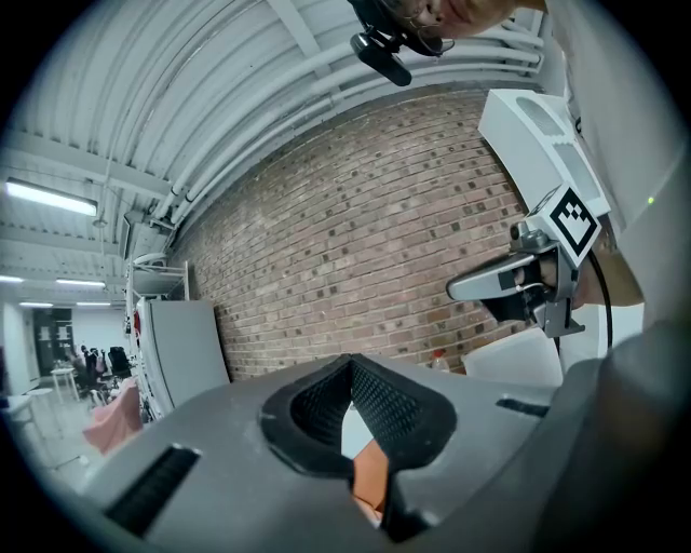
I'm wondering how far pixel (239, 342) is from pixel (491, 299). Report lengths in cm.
146.1 cm
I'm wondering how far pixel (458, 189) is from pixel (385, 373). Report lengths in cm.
90.8 cm
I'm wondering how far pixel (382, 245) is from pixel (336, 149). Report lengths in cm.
71.4 cm
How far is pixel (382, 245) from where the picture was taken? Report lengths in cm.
The depth is 76.7 cm.
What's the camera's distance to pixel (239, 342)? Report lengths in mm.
1081 mm.
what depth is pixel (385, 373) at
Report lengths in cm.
It's about 8.4 cm away.
